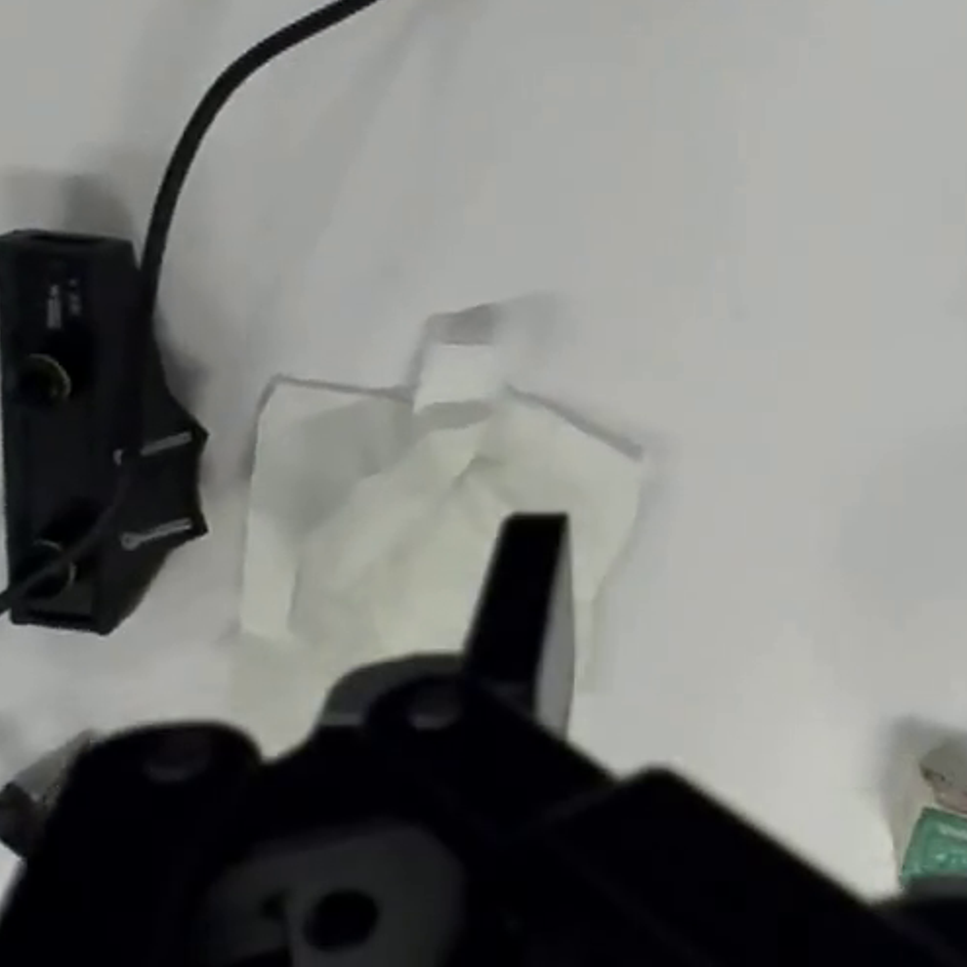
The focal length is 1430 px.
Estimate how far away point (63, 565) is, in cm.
46.0
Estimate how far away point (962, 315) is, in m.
0.47
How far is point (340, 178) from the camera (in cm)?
47.2
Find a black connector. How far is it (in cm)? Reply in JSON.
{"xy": [63, 270], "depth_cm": 45.7}
